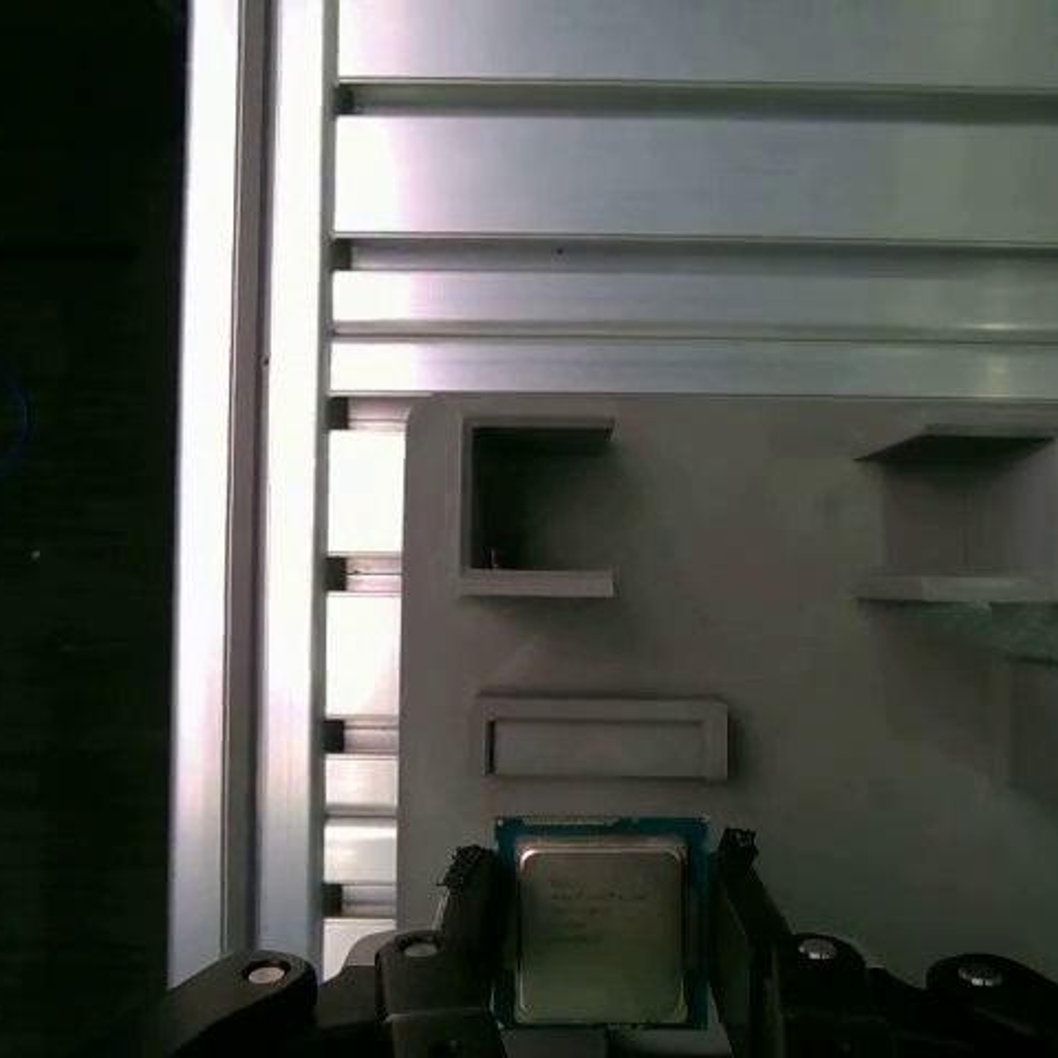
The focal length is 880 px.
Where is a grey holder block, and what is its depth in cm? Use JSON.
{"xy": [984, 523], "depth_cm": 20.2}
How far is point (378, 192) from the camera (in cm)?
22.1
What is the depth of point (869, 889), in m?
0.21
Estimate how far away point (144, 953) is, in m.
1.06
